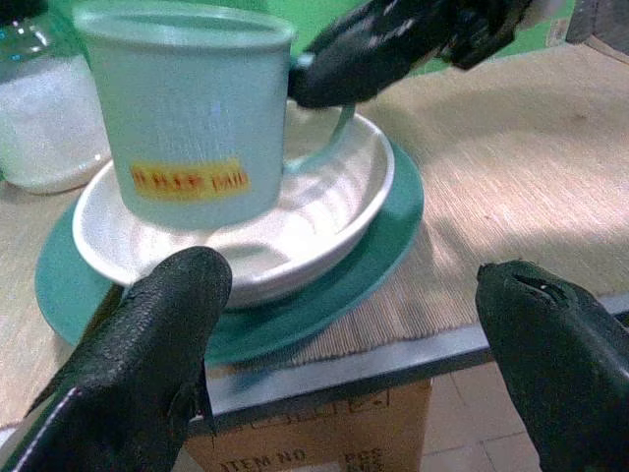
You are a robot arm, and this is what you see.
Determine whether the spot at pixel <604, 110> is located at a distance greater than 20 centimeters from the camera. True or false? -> true
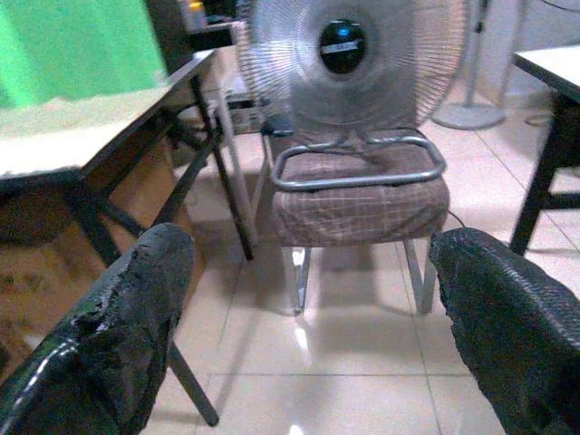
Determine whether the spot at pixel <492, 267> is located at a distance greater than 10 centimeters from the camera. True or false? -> false
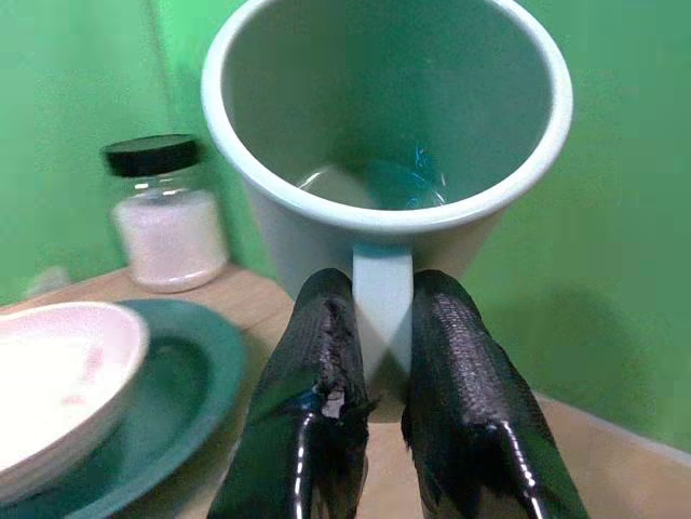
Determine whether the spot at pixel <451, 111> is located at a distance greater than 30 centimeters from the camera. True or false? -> false
